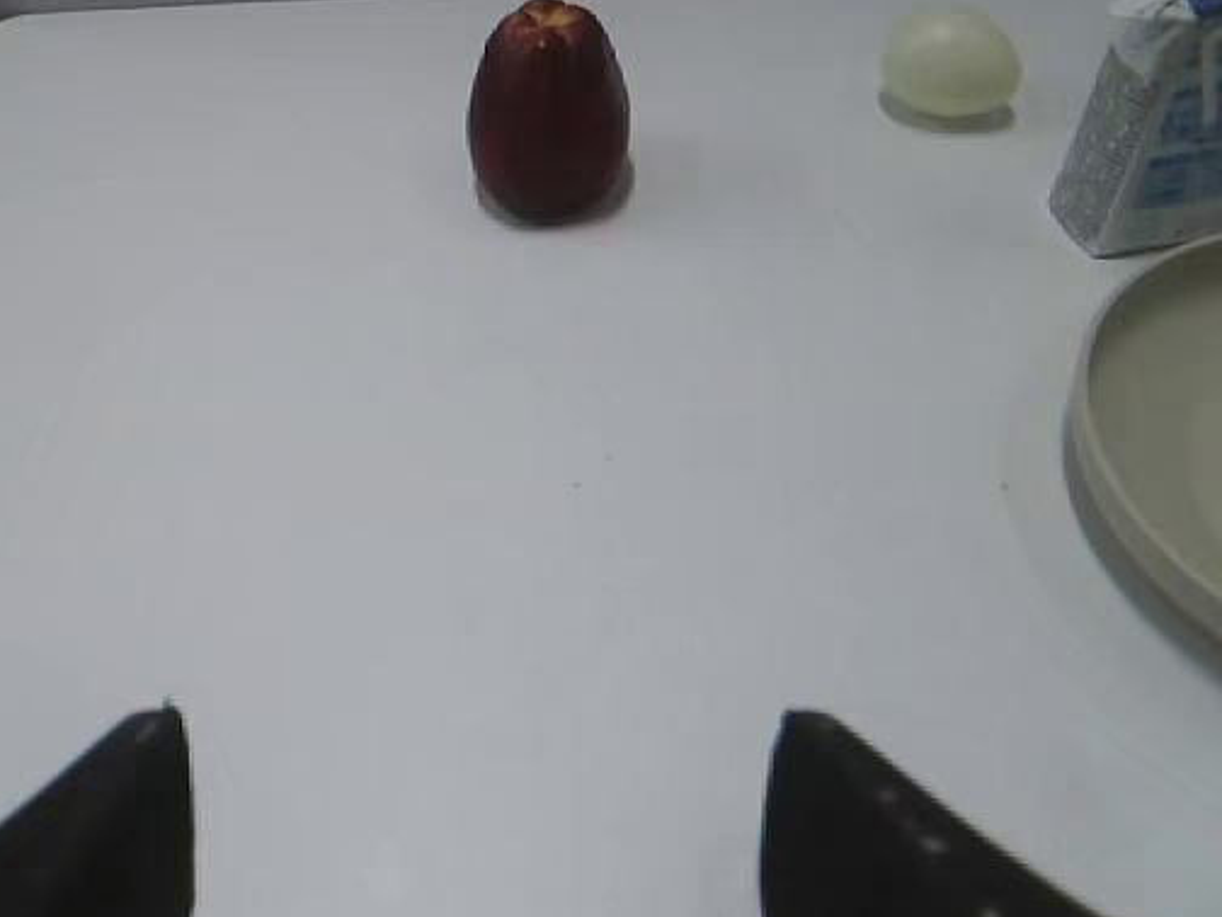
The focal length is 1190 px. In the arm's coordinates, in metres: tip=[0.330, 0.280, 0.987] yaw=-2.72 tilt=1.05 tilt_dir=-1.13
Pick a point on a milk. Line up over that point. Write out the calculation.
Milk: at (1143, 132)
Where the gripper would land: below the picture
Gap right in the picture ≈ 0.231 m
Gap up in the picture ≈ 0.306 m
Picture right, in the arm's axes = (cos(yaw), sin(yaw)) = (cos(-2.72), sin(-2.72)) = (-0.912, -0.409)
Picture up, in the arm's axes = (-sin(yaw), cos(yaw)) = (0.409, -0.912)
Move = gap right × picture right + gap up × picture up = 0.231 × (-0.912, -0.409) + 0.306 × (0.409, -0.912) = (-0.086, -0.374) m
Target = tip + move = (0.330, 0.280) + (-0.086, -0.374) = (0.244, -0.094) m
Distance to move = √((-0.086)² + (-0.374)²) = 0.384 m
Already lined up (within 0.02 m)? 0.384 ≥ 0.02, so no
